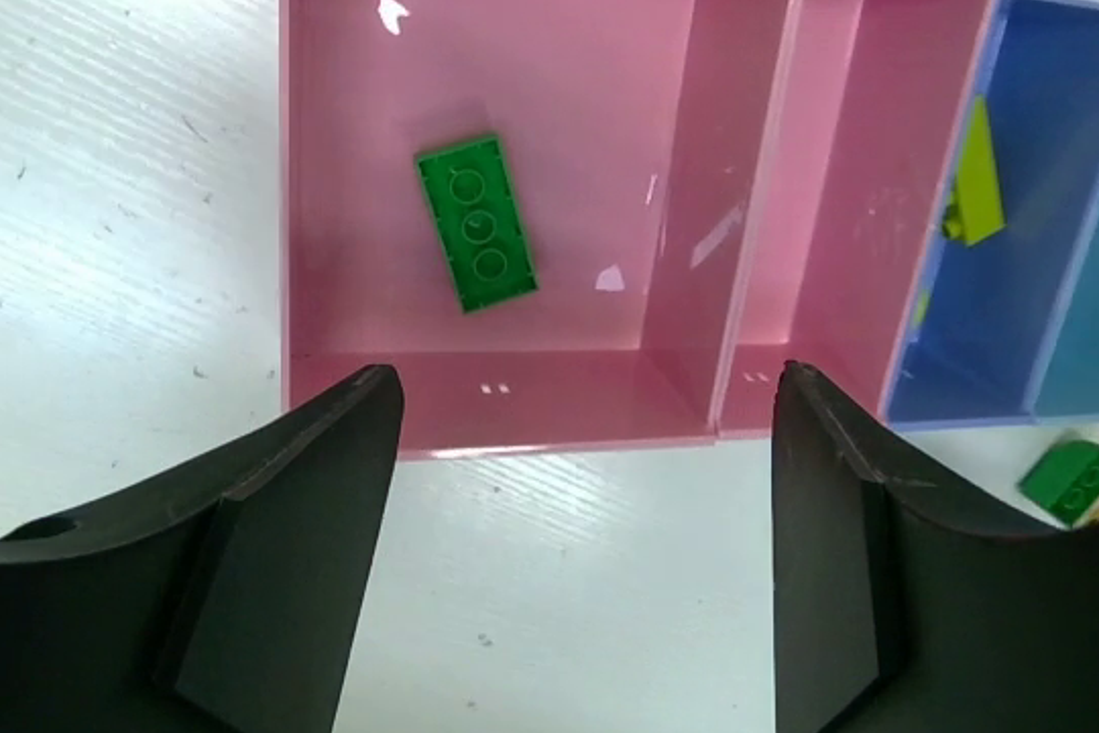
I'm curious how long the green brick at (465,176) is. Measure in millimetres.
The estimated length of the green brick at (465,176) is 62 millimeters.
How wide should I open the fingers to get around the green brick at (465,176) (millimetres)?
For the green brick at (465,176), the width is 30 millimeters.
